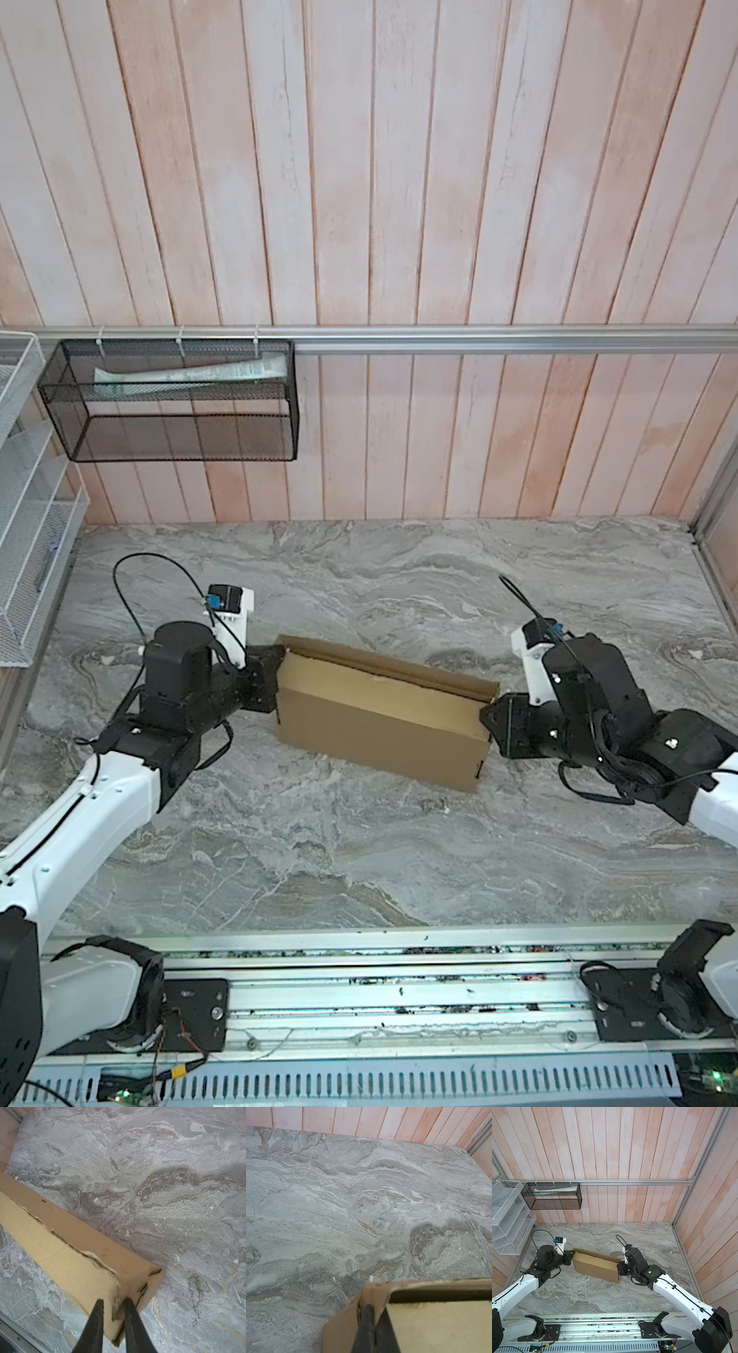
sideways move needed to align with the paper box at <479, 1328>, in millimetres? Roughly is fine.
Answer: 74 right
What distance along the pointing axis separates the jaws from the paper box at <479, 1328>, in millimetres? Roughly is fine. Leave out the unit.
Answer: 12
